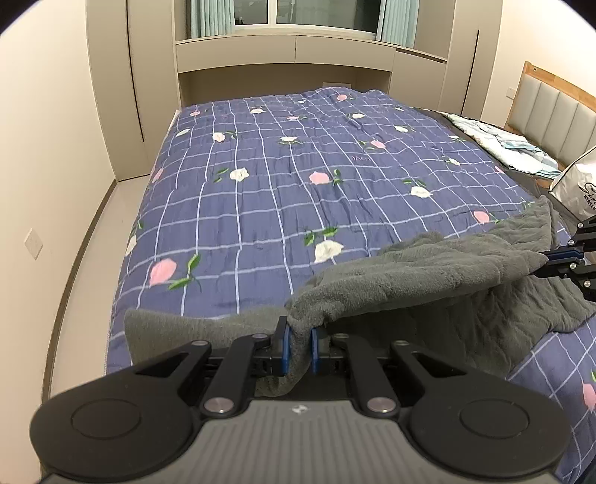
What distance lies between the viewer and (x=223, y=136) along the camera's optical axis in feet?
2.31

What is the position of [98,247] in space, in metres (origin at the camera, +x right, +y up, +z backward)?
(-1.029, 0.056, -1.131)

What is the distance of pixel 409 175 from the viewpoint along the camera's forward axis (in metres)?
0.59

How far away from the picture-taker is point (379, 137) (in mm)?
749

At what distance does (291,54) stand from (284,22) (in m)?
0.74

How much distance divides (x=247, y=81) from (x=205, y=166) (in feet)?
4.32

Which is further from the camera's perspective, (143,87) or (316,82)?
(316,82)

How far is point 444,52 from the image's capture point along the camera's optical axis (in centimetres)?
140.7

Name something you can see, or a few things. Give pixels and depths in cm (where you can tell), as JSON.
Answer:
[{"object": "quilt", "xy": [298, 179], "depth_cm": 54.1}, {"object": "white bag", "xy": [577, 186]}, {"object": "padded headboard", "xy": [551, 115]}]

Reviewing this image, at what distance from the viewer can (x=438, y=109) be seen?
67.85 inches

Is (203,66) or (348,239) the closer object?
(348,239)

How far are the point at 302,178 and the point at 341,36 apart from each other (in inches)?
55.59

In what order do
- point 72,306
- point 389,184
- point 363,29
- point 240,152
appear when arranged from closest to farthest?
point 389,184
point 240,152
point 72,306
point 363,29

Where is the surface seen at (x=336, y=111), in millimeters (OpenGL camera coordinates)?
(131, 541, -911)

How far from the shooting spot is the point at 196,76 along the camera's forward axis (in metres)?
1.40

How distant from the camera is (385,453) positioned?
0.04 meters

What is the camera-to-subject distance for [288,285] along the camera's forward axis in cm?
35.3

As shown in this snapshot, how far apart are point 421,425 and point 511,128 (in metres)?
2.12
